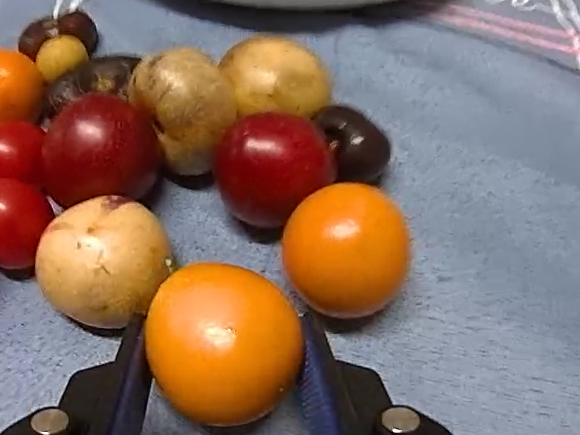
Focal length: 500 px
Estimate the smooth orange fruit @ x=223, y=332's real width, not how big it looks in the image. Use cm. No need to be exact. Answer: approximately 3 centimeters
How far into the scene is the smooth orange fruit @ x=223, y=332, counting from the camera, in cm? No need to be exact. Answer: approximately 10 centimeters
